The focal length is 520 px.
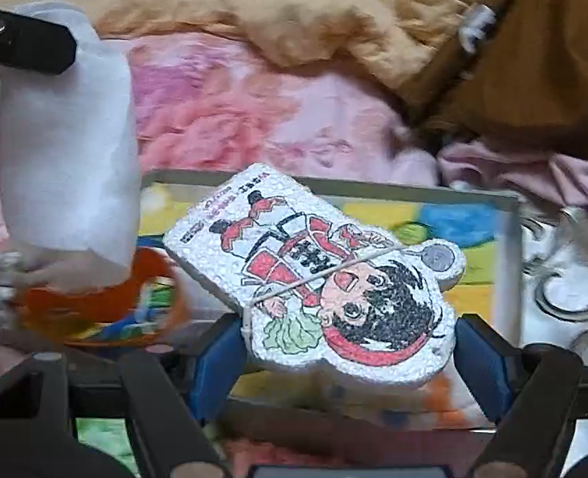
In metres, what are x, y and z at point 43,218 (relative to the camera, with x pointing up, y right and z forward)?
(0.006, -0.096, 0.181)

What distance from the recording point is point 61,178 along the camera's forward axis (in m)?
0.181

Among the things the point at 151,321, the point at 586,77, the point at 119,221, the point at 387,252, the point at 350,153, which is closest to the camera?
the point at 387,252

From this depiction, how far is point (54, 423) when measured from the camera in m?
0.069

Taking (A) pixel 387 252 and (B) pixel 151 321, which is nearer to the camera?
(A) pixel 387 252

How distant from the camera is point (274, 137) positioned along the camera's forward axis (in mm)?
565

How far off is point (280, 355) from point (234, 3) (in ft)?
1.947

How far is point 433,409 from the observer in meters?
0.181

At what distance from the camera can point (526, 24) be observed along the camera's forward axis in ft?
1.284

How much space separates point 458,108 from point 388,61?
0.164m

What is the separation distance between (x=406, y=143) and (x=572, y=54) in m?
0.244

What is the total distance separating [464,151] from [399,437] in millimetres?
311

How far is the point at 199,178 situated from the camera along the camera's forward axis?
1.607ft

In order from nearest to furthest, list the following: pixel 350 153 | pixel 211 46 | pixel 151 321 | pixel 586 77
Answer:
pixel 151 321 < pixel 586 77 < pixel 350 153 < pixel 211 46

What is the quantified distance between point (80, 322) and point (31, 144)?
4.96 inches

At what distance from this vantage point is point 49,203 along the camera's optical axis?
0.594ft

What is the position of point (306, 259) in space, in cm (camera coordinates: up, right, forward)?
(-0.6, 0.4, 15.1)

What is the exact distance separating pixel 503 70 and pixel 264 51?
0.310 meters

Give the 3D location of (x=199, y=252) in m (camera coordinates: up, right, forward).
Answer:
(-0.004, -0.028, 0.151)

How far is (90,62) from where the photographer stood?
0.177 metres

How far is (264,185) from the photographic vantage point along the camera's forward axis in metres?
0.167

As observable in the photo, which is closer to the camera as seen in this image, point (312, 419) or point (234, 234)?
point (234, 234)

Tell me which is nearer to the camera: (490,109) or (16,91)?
(16,91)
